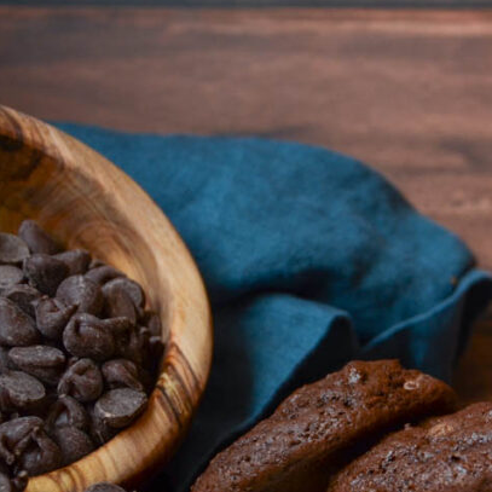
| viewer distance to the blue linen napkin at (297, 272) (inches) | 13.7 |
